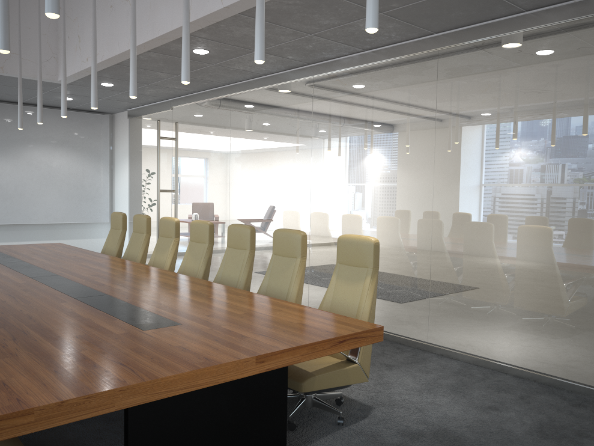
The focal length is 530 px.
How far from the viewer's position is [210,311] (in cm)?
379

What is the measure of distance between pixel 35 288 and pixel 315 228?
3.77 m

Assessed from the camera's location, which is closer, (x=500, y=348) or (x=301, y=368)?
(x=301, y=368)

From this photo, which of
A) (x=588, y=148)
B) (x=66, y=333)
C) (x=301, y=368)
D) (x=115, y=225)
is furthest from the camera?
(x=115, y=225)

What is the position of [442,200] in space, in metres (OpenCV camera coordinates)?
(1.59, -0.25, 5.81)

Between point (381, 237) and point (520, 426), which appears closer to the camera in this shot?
point (520, 426)

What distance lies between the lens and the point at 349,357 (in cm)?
405

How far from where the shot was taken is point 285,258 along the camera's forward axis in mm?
5062

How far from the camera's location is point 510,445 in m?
3.76

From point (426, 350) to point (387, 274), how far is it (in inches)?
38.9

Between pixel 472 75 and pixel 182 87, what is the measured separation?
5260 millimetres

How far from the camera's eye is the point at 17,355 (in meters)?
2.72

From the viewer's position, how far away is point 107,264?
6.08 meters

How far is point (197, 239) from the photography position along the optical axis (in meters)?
6.26

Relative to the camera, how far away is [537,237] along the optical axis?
16.5 feet

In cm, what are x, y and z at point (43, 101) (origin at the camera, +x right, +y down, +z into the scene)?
(-520, -248, 1095)

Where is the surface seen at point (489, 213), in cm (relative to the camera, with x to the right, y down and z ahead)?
(195, -9, 539)

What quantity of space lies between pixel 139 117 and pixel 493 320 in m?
8.67

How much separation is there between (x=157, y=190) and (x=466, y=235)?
667 cm

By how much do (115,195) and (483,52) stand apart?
31.2 feet

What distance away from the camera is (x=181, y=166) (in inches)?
397

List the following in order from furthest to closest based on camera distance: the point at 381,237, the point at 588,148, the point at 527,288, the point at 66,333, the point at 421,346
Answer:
the point at 381,237 > the point at 421,346 > the point at 527,288 > the point at 588,148 > the point at 66,333

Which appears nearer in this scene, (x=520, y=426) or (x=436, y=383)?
(x=520, y=426)
